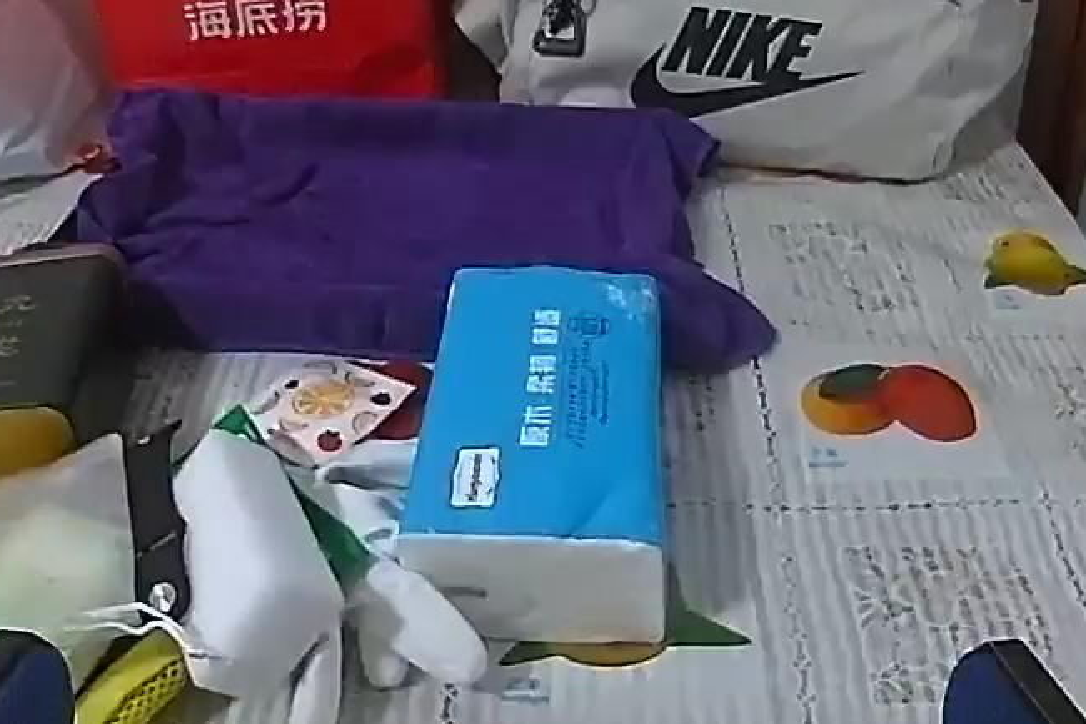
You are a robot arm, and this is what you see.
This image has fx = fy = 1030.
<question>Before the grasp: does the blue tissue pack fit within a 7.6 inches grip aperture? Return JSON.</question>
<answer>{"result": true}</answer>
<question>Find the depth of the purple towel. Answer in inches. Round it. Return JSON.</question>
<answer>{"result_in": 23}</answer>
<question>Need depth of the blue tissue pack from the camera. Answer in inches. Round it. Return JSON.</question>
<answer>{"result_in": 14}</answer>
